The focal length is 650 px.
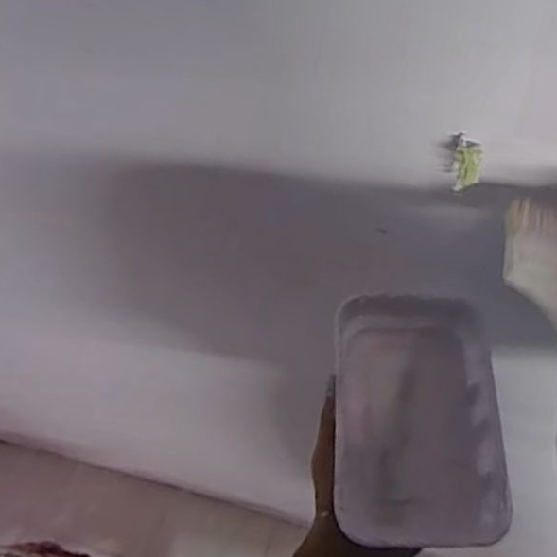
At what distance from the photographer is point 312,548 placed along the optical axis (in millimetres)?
490

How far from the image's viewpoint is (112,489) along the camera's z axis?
6.129ft

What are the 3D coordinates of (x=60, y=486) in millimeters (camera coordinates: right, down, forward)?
(-548, 525, 1878)

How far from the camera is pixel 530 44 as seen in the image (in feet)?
1.052

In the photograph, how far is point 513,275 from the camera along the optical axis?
14.05 inches

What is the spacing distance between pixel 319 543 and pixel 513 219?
10.56 inches

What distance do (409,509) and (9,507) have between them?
5.386 ft

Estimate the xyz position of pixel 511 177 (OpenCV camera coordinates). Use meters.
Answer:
(0.147, -0.064, 0.392)

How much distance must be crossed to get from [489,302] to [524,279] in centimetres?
15.8

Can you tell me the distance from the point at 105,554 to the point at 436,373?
1540 mm

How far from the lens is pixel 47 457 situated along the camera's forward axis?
188.8 centimetres

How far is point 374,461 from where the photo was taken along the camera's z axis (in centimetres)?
48.7

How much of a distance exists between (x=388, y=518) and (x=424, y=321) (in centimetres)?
14.5

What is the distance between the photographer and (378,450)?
0.496m

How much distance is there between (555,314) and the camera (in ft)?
1.121

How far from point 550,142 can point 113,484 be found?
1723mm

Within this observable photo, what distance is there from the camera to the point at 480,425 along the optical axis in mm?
485

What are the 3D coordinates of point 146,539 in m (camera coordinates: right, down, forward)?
(-0.322, 0.652, 1.834)
